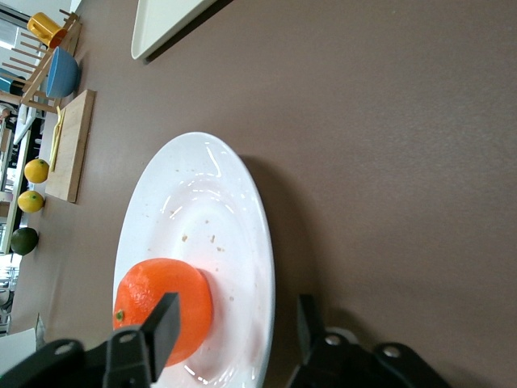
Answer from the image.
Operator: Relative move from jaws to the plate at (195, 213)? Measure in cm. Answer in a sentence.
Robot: Move the gripper 4.3cm to the left, 3.2cm up and 10.5cm forward.
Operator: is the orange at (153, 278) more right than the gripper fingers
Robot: no
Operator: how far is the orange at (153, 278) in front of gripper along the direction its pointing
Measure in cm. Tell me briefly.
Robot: Something like 5.1cm.
